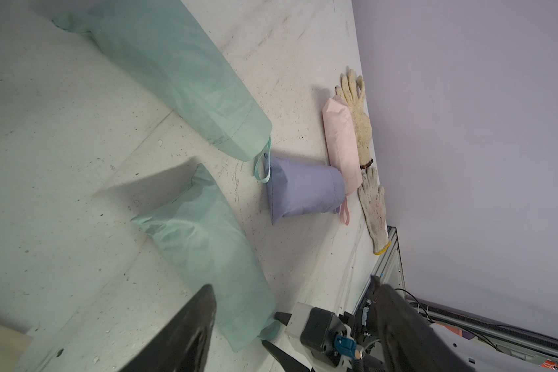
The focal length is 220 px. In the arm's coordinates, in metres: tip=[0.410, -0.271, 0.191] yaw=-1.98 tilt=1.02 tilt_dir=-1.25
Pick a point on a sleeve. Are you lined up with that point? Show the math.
Sleeve: at (201, 244)
Going straight down, the gripper lands at: (166, 251)
Error right in the image ~ 0.023 m
Error up in the image ~ 0.004 m
Image right, in the arm's axes = (cos(yaw), sin(yaw)) = (cos(-1.98), sin(-1.98)) = (-0.398, -0.917)
Image up, in the arm's axes = (-sin(yaw), cos(yaw)) = (0.917, -0.398)
Move = error right * image right + error up * image up = 0.023 * (-0.398, -0.917) + 0.004 * (0.917, -0.398) = (-0.005, -0.023) m
Target = tip + move = (0.410, -0.271) + (-0.005, -0.023) = (0.405, -0.294) m
Distance to move = sqrt((-0.005)**2 + (-0.023)**2) = 0.024 m
Lined up (within 0.02 m)? 0.024 >= 0.02, so no
